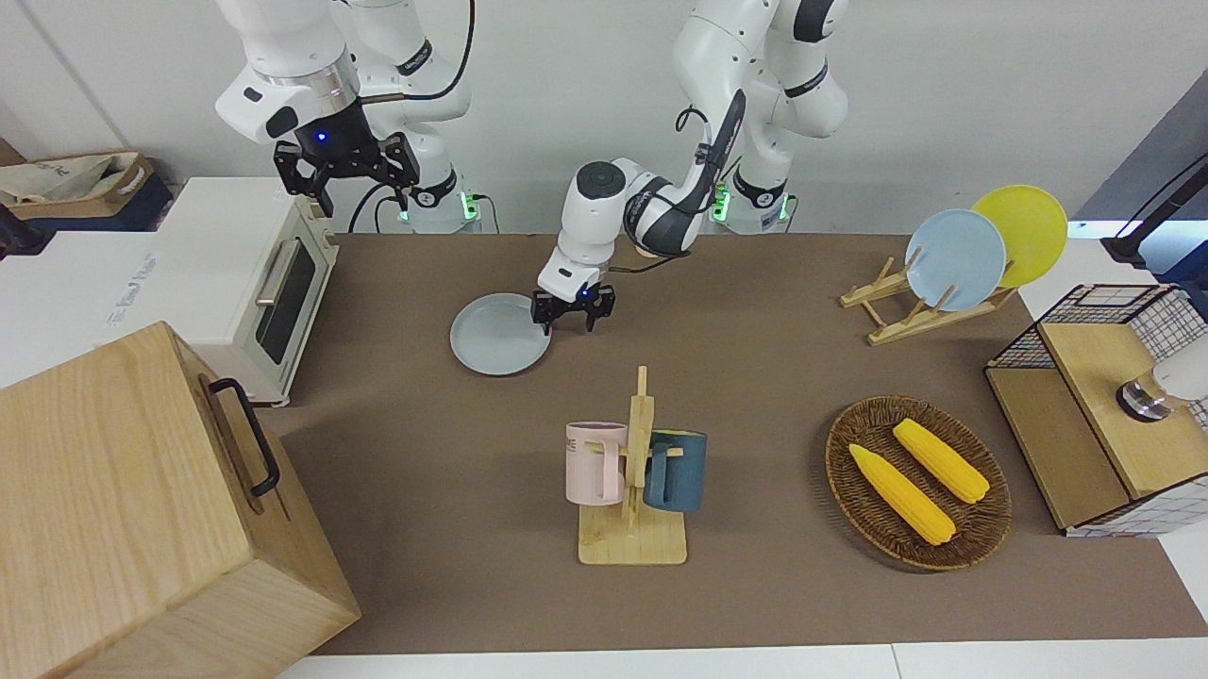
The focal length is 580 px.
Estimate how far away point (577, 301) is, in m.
0.96
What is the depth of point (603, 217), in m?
0.81
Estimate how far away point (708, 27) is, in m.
0.80
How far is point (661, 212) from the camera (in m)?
0.85
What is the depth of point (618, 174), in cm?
81.0
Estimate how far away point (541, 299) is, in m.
0.98
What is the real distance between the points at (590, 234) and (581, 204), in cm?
4.8
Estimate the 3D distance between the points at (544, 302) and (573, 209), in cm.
20.9
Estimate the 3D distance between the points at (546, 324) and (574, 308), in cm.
6.1
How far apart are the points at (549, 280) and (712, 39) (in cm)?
40.7
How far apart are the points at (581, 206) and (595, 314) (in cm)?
27.9
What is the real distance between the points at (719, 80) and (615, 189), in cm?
21.3
